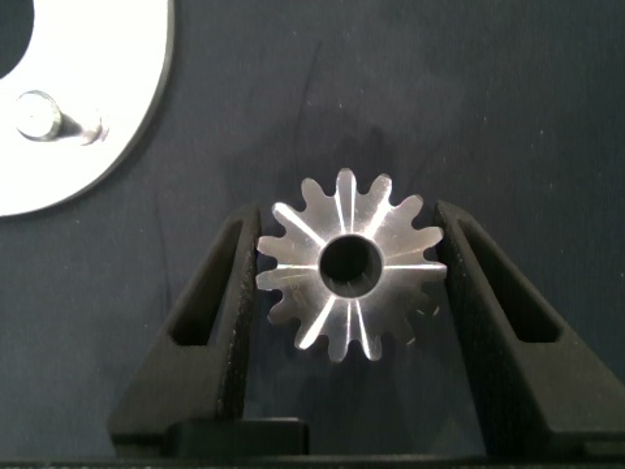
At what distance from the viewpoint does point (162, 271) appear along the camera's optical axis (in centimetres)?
15.6

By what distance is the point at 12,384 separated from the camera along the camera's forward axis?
0.543 feet

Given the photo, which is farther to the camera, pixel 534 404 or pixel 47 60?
pixel 47 60

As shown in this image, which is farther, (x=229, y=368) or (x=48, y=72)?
(x=48, y=72)

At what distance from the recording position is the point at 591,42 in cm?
13.8

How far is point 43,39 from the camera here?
5.49 inches

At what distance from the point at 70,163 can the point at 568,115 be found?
0.561 ft

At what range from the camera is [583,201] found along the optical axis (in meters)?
0.146

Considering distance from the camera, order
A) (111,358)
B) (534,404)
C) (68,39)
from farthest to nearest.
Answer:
(111,358), (68,39), (534,404)

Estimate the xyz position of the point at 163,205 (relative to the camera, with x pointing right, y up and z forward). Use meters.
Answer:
(-0.054, 0.011, 0.152)

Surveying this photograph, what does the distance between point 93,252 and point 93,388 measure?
5.5 cm

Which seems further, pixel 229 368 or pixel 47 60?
pixel 47 60

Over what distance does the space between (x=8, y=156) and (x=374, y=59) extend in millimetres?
132

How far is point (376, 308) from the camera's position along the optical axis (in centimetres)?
10.5

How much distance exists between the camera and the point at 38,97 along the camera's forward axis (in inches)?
4.62

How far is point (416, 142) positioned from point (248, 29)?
69 mm

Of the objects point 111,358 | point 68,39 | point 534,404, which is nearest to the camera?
point 534,404

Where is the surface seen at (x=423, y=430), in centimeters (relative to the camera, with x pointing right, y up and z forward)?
(4.3, -7.5, 16.2)

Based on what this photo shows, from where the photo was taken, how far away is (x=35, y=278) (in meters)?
0.158

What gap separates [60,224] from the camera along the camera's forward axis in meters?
0.155

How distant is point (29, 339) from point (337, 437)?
126mm

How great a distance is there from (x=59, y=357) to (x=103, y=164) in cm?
7.9

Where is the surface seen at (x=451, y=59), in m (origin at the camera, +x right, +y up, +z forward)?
(0.046, 0.058, 0.141)
